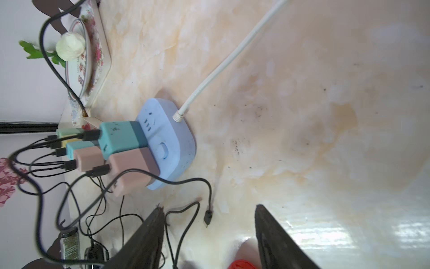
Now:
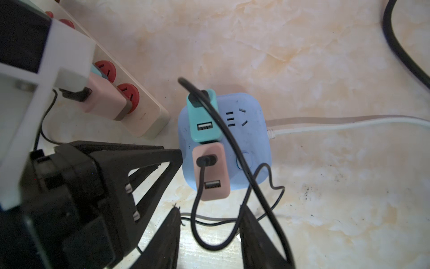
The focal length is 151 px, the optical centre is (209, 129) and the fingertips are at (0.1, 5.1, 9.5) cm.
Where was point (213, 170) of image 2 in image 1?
[111, 177]
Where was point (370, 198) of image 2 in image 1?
[305, 112]
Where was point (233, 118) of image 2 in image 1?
[148, 124]
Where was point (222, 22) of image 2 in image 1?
[137, 55]
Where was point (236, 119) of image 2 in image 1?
[150, 123]
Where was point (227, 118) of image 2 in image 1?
[146, 126]
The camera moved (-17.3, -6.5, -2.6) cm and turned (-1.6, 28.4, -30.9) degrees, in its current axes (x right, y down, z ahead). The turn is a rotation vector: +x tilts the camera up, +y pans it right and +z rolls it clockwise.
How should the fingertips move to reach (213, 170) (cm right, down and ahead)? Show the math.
Match in image 1: (111, 177)
Lens distortion: small
Without the rotation = (111, 177) rotated by (1.6, -28.4, 30.9) degrees = (-89, 76)
Parallax in x = -89 - 213 = -302 px
Pixels from centre = -89 - 209 = -298 px
Depth = (focal length · move right - pixels from centre · move ahead) / parallax = (151 · (-17.3) - (-298) · (-2.6)) / (-302) = (-2612.3 - 774.8) / (-302) = -3387.1 / (-302) = 11.2 cm
Right of the camera ≈ 0.3 cm
Down from the camera ≈ 2.8 cm
From the fingertips = (right, down, depth) - fingertips = (0.3, 2.8, 11.2) - (0.1, 5.1, 9.5) = (0.2, -2.3, 1.7) cm
Between the fingers? no
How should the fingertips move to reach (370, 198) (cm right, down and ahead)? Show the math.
Match in image 1: (305, 112)
Lens distortion: small
Without the rotation = (305, 112) rotated by (1.6, -28.4, 30.9) degrees = (220, 136)
Parallax in x = 220 - 370 = -150 px
Pixels from centre = 220 - 209 = 11 px
Depth = (focal length · move right - pixels from centre · move ahead) / parallax = (151 · (-17.3) - 11 · (-2.6)) / (-150) = (-2612.3 - (-28.6)) / (-150) = -2583.7 / (-150) = 17.2 cm
Right of the camera ≈ 18.5 cm
Down from the camera ≈ 7.4 cm
From the fingertips = (right, down, depth) - fingertips = (18.5, 7.4, 17.2) - (0.1, 5.1, 9.5) = (18.4, 2.3, 7.7) cm
Between the fingers? no
